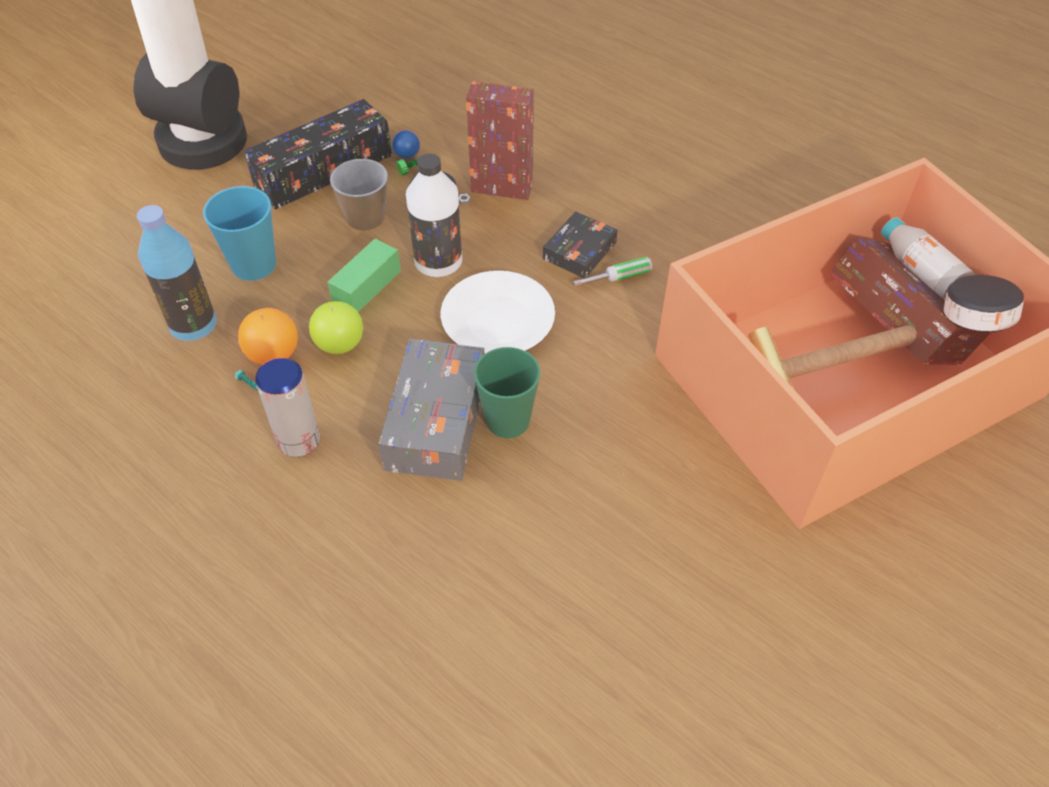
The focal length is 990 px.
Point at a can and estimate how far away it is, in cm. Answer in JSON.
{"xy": [288, 407], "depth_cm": 113.1}
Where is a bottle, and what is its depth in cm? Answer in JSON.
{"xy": [174, 277], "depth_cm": 123.6}
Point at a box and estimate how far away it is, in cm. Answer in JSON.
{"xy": [580, 244], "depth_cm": 140.2}
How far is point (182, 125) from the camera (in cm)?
150.1
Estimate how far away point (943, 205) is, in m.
1.29
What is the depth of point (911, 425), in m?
1.09
